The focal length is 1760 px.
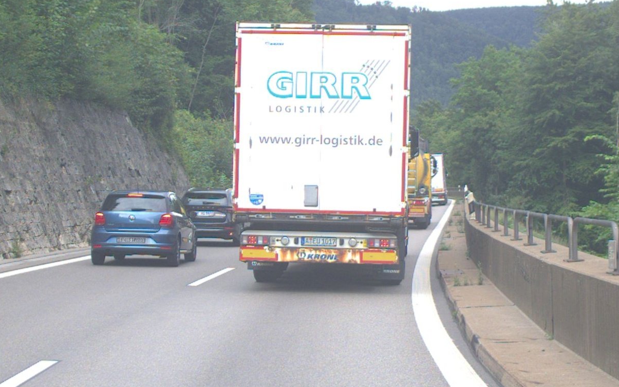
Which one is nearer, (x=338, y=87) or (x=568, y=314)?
(x=568, y=314)

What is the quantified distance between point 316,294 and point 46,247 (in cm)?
1281

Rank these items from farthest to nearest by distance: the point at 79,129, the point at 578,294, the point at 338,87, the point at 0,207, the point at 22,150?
the point at 79,129
the point at 22,150
the point at 0,207
the point at 338,87
the point at 578,294

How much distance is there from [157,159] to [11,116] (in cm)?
1670

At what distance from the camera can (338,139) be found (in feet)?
81.8

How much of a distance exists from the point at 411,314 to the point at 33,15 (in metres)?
21.5

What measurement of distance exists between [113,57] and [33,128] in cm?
1062

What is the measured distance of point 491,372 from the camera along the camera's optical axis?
15.2 metres

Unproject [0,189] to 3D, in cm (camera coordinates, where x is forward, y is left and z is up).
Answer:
(3532, 623, 7)

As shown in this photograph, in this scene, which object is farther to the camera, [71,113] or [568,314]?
[71,113]

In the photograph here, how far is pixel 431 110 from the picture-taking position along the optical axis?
24.9 m

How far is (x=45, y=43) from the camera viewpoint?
139ft

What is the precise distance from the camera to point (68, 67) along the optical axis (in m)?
45.1

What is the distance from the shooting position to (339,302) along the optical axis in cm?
2446

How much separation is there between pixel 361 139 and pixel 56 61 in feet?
66.6

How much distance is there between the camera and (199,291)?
2623cm

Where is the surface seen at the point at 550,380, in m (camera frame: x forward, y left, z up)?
(13.31, -1.82, -1.40)

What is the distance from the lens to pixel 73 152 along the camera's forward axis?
143 feet

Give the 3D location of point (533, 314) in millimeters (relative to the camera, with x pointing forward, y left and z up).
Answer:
(20300, -2566, -1385)

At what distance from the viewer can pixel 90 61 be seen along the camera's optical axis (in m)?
46.0

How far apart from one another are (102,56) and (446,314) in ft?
82.0

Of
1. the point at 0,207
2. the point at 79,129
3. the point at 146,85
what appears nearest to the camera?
the point at 0,207

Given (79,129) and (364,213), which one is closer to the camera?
(364,213)
